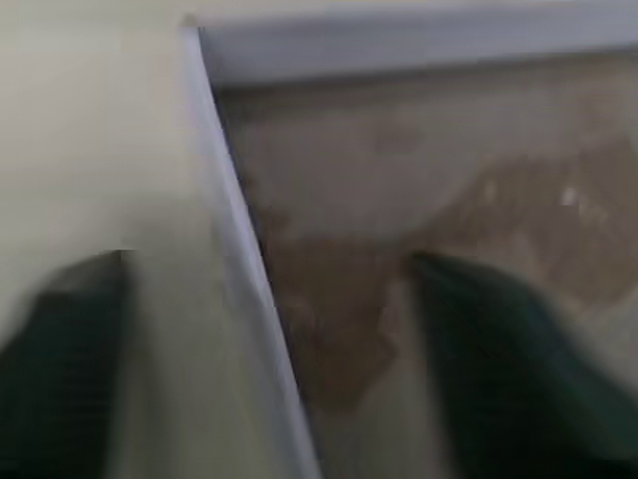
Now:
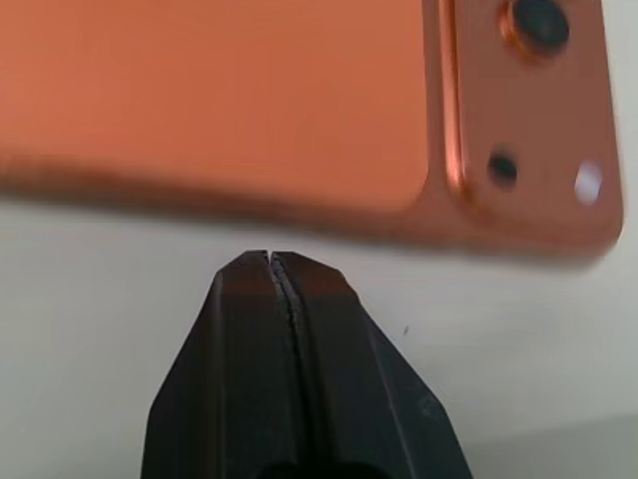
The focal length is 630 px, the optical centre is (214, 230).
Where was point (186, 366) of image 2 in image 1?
on the gripper
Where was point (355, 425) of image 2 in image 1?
on the gripper
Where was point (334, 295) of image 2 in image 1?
on the gripper
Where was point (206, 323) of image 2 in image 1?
on the gripper
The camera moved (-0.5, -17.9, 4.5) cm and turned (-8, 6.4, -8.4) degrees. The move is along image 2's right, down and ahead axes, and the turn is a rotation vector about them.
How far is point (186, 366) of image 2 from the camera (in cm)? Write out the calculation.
Same point in image 1: it moves with the camera, so can't triangulate
Depth ≈ 7.0 cm
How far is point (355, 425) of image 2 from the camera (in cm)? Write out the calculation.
Same point in image 1: it moves with the camera, so can't triangulate
Depth ≈ 6.0 cm
